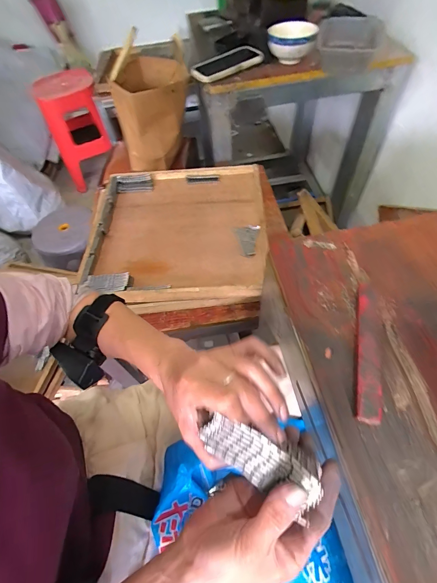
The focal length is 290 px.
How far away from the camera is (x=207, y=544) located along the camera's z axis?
21.0cm

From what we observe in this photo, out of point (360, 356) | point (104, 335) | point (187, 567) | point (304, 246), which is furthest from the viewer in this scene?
point (304, 246)

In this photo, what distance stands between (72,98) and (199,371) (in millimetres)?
1727

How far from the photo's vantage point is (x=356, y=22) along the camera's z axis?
72.1 centimetres

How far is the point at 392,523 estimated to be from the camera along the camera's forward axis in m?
0.234

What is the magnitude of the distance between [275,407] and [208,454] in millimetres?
66

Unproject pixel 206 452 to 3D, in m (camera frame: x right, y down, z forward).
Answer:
(-0.010, 0.127, 0.231)

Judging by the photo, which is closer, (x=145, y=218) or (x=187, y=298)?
(x=187, y=298)

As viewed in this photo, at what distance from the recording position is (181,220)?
70.9 centimetres

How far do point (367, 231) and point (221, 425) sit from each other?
0.320 metres

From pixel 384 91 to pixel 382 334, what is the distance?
2.552 ft

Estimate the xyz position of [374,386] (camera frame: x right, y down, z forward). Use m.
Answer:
(0.148, 0.091, 0.277)

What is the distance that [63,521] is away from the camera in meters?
0.228

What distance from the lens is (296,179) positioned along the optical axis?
1386 millimetres

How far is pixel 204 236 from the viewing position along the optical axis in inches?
26.84

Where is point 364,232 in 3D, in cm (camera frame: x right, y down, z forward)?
(19.7, -8.0, 39.5)

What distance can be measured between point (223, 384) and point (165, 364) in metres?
0.084

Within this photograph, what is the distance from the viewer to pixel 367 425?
272 millimetres

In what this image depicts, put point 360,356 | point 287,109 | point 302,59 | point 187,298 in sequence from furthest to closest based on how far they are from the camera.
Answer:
point 287,109, point 302,59, point 187,298, point 360,356

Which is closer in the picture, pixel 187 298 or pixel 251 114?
pixel 187 298

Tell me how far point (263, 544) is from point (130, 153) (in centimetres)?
104.4

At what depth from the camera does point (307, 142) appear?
4.757ft
